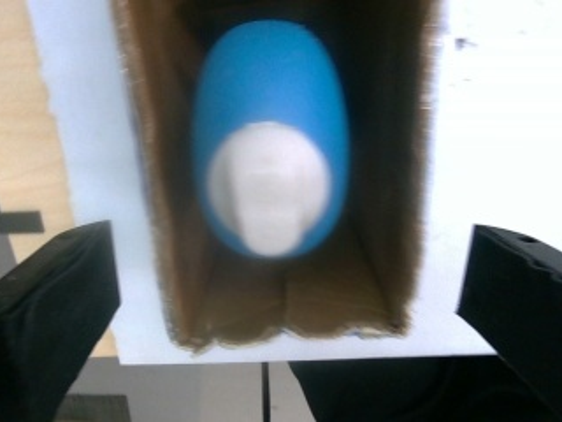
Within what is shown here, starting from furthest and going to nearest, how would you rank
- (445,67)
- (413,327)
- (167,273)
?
(413,327), (445,67), (167,273)

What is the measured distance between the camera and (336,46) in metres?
0.26

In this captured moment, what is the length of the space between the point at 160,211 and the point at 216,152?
50 mm

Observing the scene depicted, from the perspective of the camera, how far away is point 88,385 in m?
1.14

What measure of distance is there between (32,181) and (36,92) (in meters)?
0.08

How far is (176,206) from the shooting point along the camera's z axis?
0.511 ft

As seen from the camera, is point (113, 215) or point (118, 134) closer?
point (118, 134)

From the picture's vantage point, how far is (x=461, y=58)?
27.5cm

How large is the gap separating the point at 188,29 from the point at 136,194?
0.16 metres

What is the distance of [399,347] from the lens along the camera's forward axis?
1.134 ft

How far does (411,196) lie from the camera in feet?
0.45

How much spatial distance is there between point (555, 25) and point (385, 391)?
1.353 feet

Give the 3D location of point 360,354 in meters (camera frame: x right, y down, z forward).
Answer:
(0.071, 0.128, 0.348)

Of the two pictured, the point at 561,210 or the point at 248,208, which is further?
the point at 561,210

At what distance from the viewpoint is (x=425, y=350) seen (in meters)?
0.35

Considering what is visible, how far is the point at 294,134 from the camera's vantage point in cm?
9.9

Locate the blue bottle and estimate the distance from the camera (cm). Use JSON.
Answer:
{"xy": [273, 167], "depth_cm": 9.6}

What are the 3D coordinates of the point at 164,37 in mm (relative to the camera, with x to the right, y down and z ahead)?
(-48, -71, 152)
